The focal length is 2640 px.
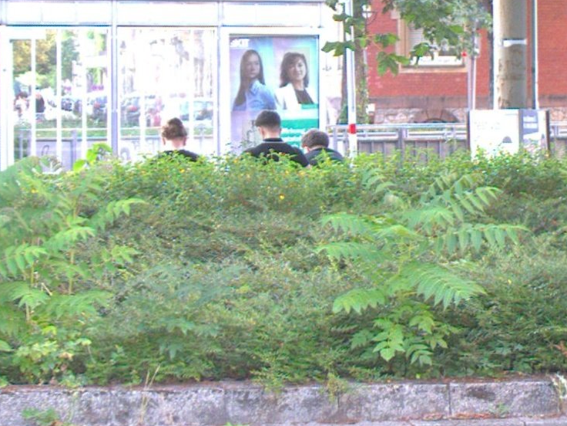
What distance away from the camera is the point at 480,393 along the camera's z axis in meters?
11.8

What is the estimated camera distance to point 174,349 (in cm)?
1194

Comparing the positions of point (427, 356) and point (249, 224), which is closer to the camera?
point (427, 356)

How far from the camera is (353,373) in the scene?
471 inches

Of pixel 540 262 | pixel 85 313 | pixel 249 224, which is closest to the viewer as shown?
pixel 85 313

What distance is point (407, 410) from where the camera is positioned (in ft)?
38.5

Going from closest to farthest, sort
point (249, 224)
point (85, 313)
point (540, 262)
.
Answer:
point (85, 313)
point (540, 262)
point (249, 224)

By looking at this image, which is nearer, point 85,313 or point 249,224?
point 85,313

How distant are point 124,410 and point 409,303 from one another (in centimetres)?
146

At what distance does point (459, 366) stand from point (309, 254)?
77.5 inches

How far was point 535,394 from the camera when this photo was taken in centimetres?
1190

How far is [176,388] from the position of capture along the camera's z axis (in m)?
11.8

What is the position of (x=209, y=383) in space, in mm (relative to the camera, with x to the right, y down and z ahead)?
(-332, 765, 11986)

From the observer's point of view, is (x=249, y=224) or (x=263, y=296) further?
(x=249, y=224)

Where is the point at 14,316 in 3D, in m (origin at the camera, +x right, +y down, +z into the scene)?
(-1.18, 0.45, 11.60)

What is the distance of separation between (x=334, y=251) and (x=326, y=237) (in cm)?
60

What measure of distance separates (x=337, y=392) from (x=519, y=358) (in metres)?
0.90

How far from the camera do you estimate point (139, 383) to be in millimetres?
11871

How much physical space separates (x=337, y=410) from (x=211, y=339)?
670 millimetres

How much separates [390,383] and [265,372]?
23.2 inches

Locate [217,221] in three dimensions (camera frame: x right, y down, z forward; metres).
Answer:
(-0.39, 0.05, 15.55)

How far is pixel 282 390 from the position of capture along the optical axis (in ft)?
38.4

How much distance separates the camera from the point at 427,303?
481 inches
